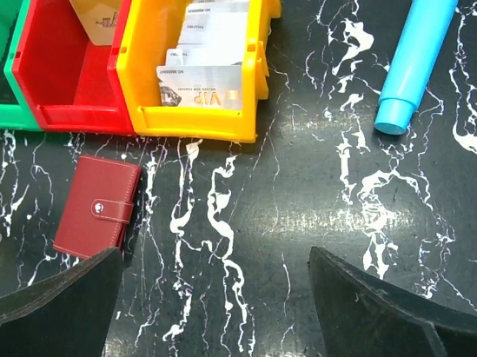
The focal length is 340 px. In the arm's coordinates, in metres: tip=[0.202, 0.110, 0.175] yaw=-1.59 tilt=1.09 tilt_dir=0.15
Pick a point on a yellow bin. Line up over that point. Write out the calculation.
Yellow bin: pixel (191, 122)
Going straight down, the gripper lands at: (271, 269)
Error right in the picture ≈ -0.061 m
Error up in the picture ≈ 0.129 m
Picture right, in the arm's axes = (cos(yaw), sin(yaw)) = (cos(-1.59), sin(-1.59)) = (-0.019, -1.000)
Picture up, in the arm's axes = (-sin(yaw), cos(yaw)) = (1.000, -0.019)
Move = error right × picture right + error up × picture up = -0.061 × (-0.019, -1.000) + 0.129 × (1.000, -0.019) = (0.130, 0.059) m
Target = tip + move = (0.202, 0.110) + (0.130, 0.059) = (0.332, 0.169) m
Length of the move = √(0.130² + 0.059²) = 0.143 m
Lined up already (within 0.02 m)? 0.143 ≥ 0.02, so no
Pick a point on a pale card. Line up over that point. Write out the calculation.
Pale card: pixel (200, 87)
Going straight down, the gripper lands at: (271, 269)
Error right in the picture ≈ -0.058 m
Error up in the picture ≈ 0.169 m
Picture right, in the arm's axes = (cos(yaw), sin(yaw)) = (cos(-1.59), sin(-1.59)) = (-0.019, -1.000)
Picture up, in the arm's axes = (-sin(yaw), cos(yaw)) = (1.000, -0.019)
Move = error right × picture right + error up × picture up = -0.058 × (-0.019, -1.000) + 0.169 × (1.000, -0.019) = (0.170, 0.055) m
Target = tip + move = (0.202, 0.110) + (0.170, 0.055) = (0.372, 0.165) m
Length of the move = √(0.170² + 0.055²) = 0.179 m
Lined up already (within 0.02 m)? 0.179 ≥ 0.02, so no
